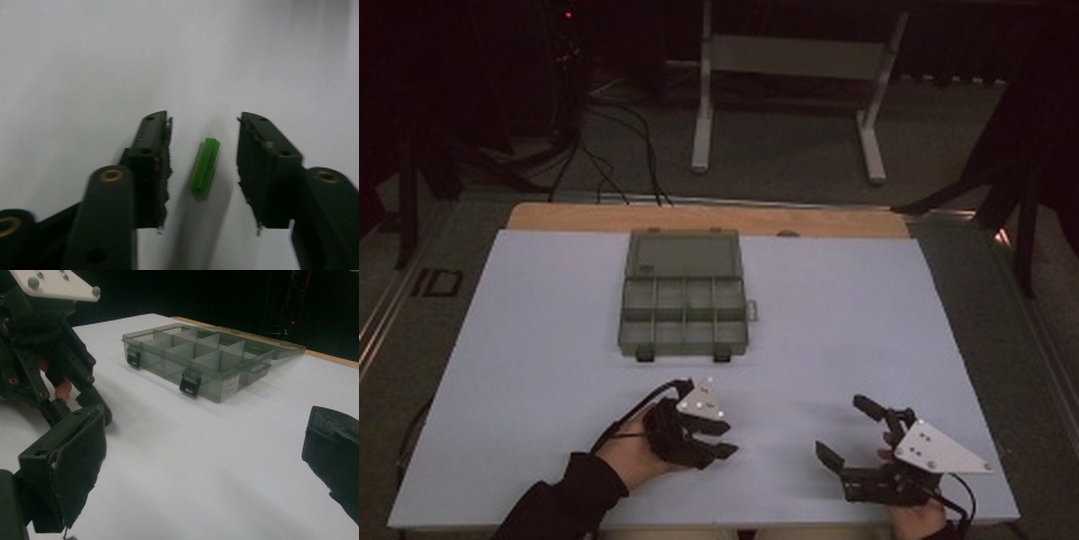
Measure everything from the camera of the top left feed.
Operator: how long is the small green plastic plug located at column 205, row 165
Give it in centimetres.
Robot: 2.6
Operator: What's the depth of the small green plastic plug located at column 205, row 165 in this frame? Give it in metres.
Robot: 0.112
